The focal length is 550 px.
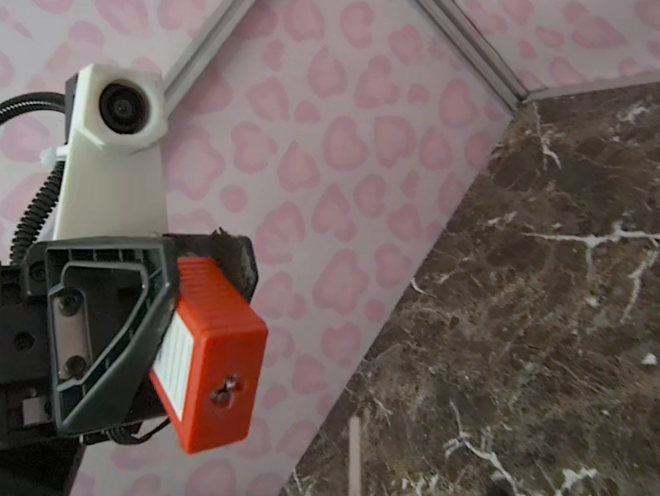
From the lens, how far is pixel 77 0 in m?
0.649

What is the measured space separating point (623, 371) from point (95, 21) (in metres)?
0.654

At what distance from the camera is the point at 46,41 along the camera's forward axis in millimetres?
644

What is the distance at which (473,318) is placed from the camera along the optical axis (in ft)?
2.027

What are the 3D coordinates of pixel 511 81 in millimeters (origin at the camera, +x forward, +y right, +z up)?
(822, 277, 237)

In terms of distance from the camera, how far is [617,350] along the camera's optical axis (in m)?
0.454

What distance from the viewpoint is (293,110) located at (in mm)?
752

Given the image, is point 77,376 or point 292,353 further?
point 292,353

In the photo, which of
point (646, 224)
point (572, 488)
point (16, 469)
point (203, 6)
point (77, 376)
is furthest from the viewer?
point (203, 6)

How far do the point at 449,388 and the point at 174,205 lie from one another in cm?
39.7

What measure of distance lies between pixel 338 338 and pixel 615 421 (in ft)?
1.462

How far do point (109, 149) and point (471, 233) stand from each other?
0.551 m

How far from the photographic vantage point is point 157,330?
175 mm

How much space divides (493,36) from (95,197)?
27.05 inches

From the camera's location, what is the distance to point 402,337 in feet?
2.308

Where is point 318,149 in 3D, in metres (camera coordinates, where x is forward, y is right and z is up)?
(0.772, -0.014, 0.129)

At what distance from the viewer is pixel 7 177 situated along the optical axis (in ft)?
2.127

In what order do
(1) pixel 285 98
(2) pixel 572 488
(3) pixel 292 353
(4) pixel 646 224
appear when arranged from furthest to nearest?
1. (3) pixel 292 353
2. (1) pixel 285 98
3. (4) pixel 646 224
4. (2) pixel 572 488

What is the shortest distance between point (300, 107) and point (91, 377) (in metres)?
0.606

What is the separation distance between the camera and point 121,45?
670mm

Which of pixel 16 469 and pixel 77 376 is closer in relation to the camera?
pixel 77 376

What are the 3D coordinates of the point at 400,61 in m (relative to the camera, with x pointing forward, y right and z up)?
(0.796, 0.104, 0.255)

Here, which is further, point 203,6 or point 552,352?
point 203,6
